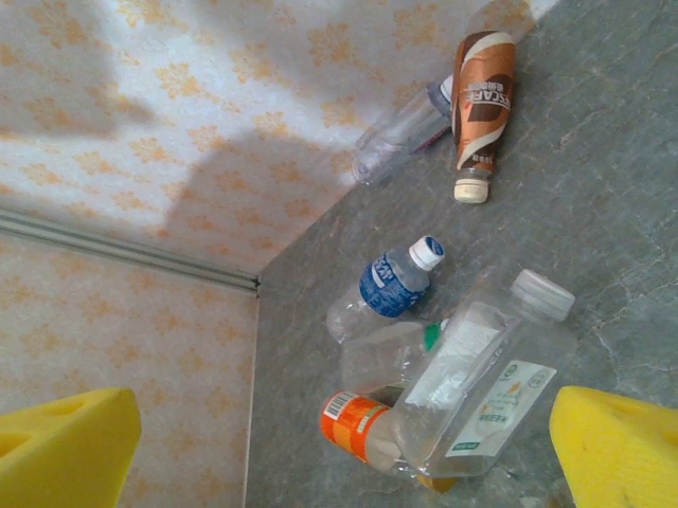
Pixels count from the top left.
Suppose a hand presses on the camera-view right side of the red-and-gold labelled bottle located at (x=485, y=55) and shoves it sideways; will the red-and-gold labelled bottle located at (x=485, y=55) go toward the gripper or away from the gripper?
toward the gripper
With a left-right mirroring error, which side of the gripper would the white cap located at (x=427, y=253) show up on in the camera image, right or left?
left
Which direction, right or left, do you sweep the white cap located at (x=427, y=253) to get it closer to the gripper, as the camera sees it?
left
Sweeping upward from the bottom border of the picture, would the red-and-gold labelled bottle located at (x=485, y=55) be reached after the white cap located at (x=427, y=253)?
yes
